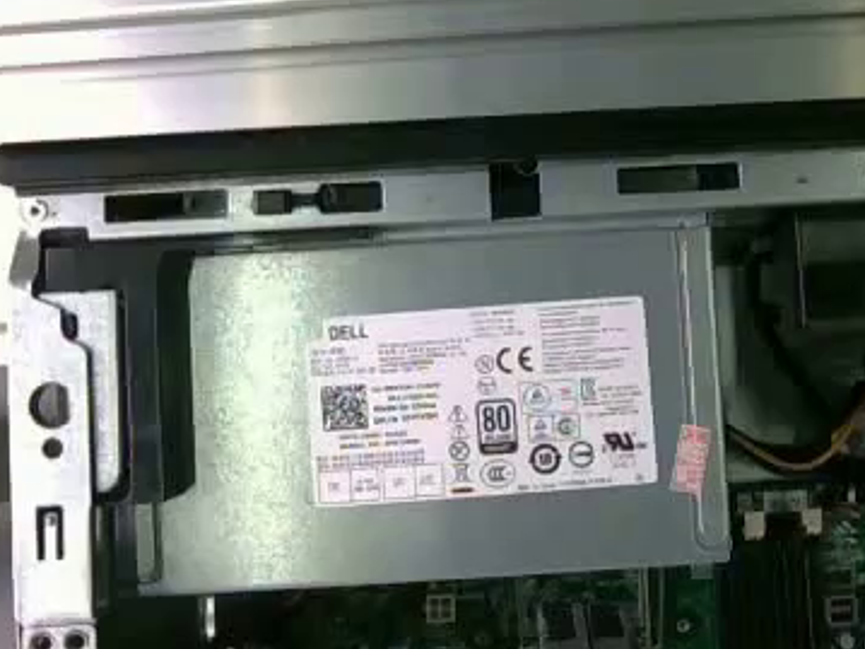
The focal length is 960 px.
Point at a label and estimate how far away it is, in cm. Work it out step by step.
Pixel: (487, 401)
Edges: (308, 414), (649, 390)
Size in the image = √((649 - 308)² + (414 - 390)²) = 342 px
Real size ≈ 7.7 cm
Distance from the camera = focal length × real size / size in the image = 960 × 7.7 / 342 = 21.6 cm
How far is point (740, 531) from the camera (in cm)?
34.5
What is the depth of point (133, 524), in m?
0.21
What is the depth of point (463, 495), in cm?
21.4
